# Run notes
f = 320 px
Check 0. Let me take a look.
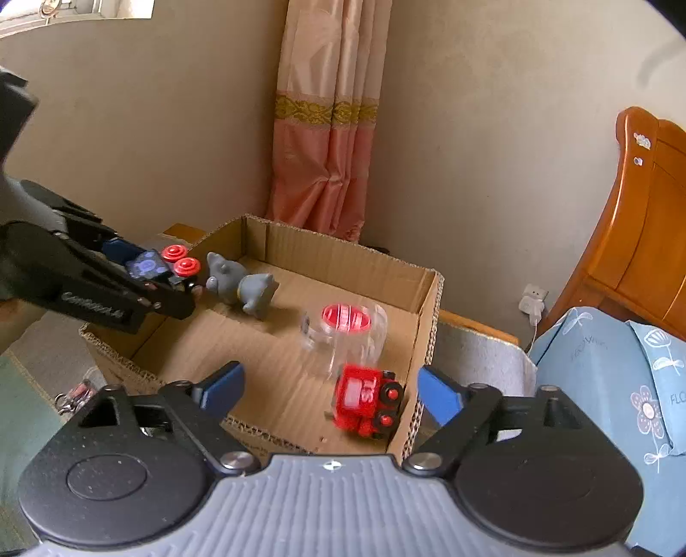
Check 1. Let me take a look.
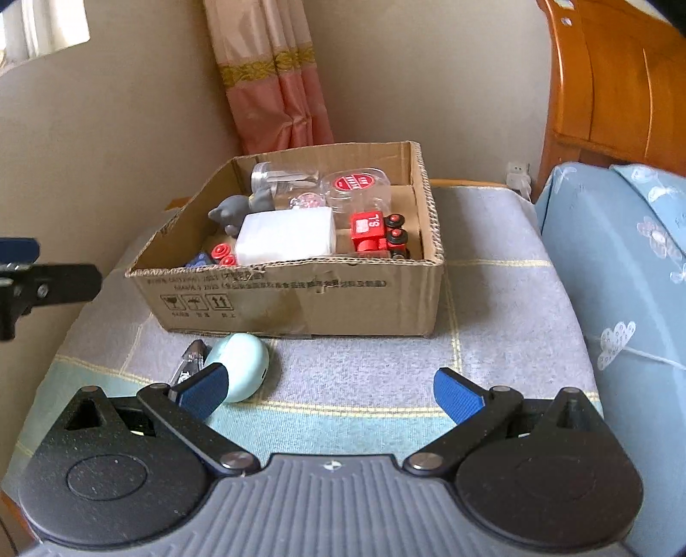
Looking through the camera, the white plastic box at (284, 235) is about 10 inches away.
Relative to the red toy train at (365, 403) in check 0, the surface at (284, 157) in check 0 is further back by 19 inches.
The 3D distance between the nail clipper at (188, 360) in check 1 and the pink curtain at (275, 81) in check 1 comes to 26 inches.
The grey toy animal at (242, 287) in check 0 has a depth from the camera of 12 inches.
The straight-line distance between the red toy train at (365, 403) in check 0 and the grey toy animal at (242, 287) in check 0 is 6 inches.
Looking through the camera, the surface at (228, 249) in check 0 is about 15 inches away.
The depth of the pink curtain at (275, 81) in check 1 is 24 inches.
